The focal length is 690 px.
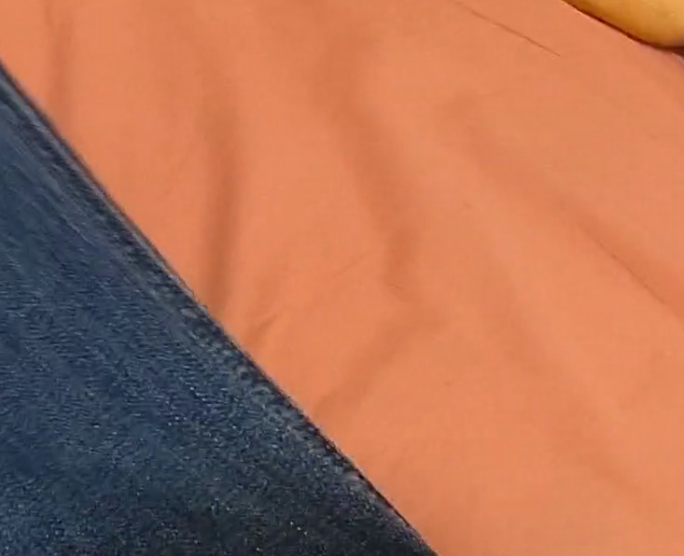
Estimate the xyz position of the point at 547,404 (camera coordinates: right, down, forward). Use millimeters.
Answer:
(71, 43, 231)

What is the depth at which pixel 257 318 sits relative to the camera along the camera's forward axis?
22.9 centimetres

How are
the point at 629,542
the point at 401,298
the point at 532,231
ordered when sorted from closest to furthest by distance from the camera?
the point at 629,542
the point at 401,298
the point at 532,231

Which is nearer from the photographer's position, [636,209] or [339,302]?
[339,302]

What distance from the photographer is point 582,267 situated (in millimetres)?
275

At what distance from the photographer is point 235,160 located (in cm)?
26.9

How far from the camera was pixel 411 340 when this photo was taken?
0.771 ft

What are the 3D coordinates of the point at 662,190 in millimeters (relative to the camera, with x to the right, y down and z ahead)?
(158, -50, 321)

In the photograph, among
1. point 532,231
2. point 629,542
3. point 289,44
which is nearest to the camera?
point 629,542

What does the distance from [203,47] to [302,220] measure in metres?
0.116

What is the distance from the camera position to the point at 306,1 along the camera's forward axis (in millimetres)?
352

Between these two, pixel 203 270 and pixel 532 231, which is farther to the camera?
pixel 532 231

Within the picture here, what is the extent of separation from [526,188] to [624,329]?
0.076 metres

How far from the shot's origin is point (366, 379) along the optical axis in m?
0.223

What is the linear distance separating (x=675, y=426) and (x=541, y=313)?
68 mm

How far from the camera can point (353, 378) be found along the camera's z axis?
8.75 inches

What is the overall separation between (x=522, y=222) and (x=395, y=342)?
0.087 m

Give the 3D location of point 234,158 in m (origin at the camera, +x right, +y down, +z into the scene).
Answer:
(-0.043, -0.048, 0.270)

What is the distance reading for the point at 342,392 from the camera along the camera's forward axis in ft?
0.718

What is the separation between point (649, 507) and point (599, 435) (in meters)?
0.032

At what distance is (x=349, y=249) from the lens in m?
0.253
